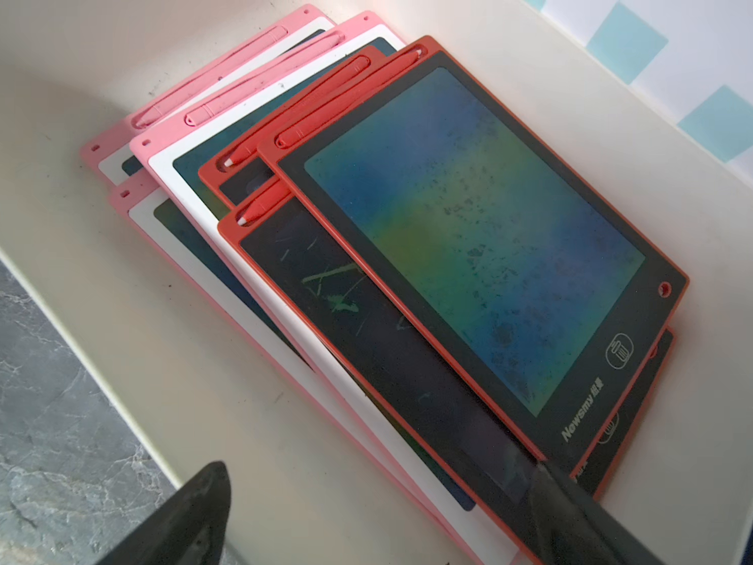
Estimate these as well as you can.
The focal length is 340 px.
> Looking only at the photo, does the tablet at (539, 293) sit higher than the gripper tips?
Yes.
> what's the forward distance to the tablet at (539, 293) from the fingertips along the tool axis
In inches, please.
Projected onto the approach axis, the distance from the fingertips to the tablet at (539, 293) comes to 3.9 inches.
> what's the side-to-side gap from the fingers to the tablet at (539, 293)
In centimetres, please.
In the left-right direction, the tablet at (539, 293) is displaced from the claw by 8.2 centimetres right.
